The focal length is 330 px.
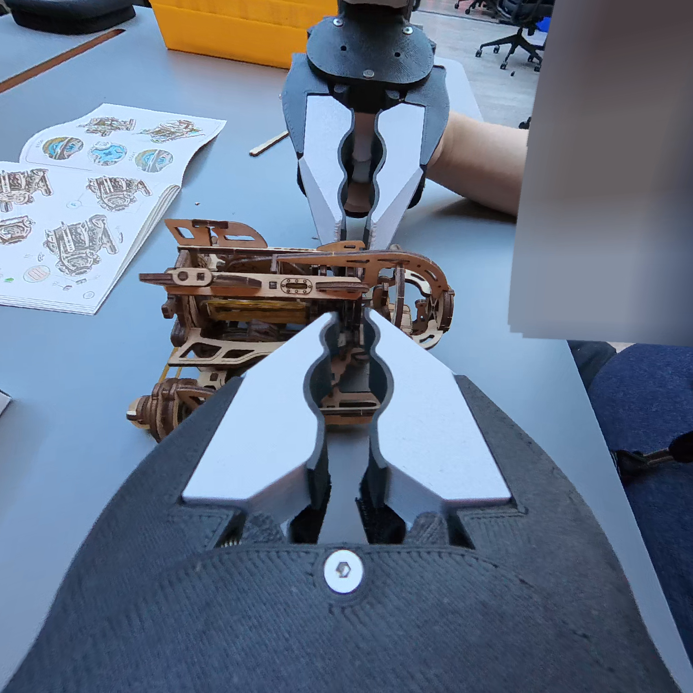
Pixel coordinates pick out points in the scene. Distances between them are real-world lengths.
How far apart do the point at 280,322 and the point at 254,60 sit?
1.857ft

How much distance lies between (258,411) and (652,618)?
203 mm

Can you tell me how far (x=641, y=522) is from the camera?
201 millimetres

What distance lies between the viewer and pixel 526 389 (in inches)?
8.36

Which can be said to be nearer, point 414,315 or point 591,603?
point 591,603

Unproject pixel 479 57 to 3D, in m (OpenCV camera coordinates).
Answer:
(1.429, -3.079, 3.437)

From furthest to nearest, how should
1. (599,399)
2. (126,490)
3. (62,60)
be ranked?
(62,60) → (599,399) → (126,490)

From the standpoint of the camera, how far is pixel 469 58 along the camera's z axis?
133.67 inches

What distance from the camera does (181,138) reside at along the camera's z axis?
1.135ft

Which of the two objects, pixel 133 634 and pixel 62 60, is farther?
pixel 62 60

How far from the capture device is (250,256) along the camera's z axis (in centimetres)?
14.8

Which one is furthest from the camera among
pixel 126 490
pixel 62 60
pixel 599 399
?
pixel 62 60

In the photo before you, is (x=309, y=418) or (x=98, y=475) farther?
(x=98, y=475)

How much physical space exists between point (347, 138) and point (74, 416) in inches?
8.12

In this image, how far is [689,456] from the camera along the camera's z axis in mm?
186

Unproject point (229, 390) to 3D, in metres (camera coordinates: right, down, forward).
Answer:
(-0.032, 0.012, 0.092)

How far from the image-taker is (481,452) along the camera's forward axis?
0.07m

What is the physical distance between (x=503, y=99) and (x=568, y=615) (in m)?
3.72

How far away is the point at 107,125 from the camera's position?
345 mm

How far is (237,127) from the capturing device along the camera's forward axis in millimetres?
384

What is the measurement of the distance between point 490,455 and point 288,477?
0.04 metres

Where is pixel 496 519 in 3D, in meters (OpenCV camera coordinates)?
(0.028, 0.032, 0.060)

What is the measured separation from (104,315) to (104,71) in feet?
1.46
